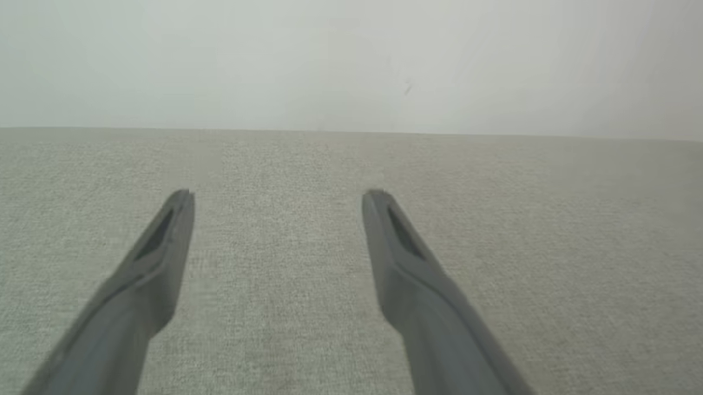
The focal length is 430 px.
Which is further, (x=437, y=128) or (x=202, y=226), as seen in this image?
(x=437, y=128)

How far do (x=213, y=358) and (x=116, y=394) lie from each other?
5.29 inches

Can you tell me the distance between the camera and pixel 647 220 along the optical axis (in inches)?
14.33

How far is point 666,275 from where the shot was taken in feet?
1.005

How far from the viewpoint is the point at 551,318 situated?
25.2cm

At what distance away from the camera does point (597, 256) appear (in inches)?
12.20

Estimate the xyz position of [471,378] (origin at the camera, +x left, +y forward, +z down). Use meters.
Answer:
(-0.018, 0.068, 0.028)

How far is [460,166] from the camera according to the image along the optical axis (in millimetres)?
394

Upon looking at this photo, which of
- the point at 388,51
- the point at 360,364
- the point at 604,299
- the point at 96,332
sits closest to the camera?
the point at 96,332

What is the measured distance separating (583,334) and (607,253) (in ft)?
0.294

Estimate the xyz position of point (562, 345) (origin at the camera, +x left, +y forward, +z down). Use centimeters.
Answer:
(-10.9, 23.9, 7.7)

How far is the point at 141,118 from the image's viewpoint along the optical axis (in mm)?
529

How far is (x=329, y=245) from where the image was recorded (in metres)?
0.266

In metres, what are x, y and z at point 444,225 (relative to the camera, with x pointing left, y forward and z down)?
(-0.063, 0.306, 0.019)

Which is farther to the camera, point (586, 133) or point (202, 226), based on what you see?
point (586, 133)

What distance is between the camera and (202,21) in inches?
19.46

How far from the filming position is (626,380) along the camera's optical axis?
229 millimetres

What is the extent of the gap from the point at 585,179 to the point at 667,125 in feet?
1.619

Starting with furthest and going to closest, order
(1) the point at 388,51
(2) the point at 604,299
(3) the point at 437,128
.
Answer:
(3) the point at 437,128 → (1) the point at 388,51 → (2) the point at 604,299

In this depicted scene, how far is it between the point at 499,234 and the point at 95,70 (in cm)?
49.6

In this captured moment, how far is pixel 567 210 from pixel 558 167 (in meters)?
0.085

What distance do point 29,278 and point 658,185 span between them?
0.514m

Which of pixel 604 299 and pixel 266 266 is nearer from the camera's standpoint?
pixel 266 266
